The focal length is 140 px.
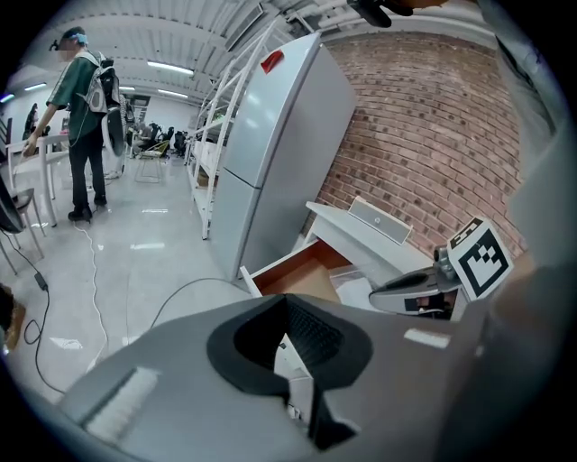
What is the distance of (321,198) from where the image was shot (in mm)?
1023

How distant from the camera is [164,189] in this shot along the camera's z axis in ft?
5.44

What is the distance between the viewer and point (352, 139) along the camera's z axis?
31.70 inches

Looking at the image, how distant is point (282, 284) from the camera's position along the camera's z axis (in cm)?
44.5

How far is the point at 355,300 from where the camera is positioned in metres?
0.18

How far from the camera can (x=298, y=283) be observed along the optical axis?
45.2cm

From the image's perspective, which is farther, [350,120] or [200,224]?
[200,224]

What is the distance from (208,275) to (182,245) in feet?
1.28

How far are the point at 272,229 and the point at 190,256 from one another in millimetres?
698

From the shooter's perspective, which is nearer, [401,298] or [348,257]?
[401,298]

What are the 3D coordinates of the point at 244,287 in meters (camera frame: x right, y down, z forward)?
(-0.285, 0.411, 0.898)

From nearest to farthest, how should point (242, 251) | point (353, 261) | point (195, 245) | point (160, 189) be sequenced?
1. point (353, 261)
2. point (242, 251)
3. point (195, 245)
4. point (160, 189)

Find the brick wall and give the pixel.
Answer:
(433, 134)

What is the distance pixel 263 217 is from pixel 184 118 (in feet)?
20.20

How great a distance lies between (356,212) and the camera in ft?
1.66

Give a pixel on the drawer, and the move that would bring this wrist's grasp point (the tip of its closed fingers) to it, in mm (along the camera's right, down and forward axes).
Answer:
[303, 275], offset (58, 114, 364)

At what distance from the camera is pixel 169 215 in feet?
4.04

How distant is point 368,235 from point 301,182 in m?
0.55

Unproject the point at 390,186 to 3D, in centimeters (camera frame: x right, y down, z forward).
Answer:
(63.2, -25.8, 67.3)
